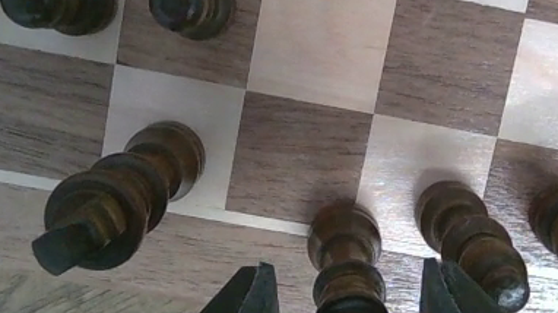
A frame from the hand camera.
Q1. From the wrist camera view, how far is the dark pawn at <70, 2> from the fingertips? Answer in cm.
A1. 7.7 centimetres

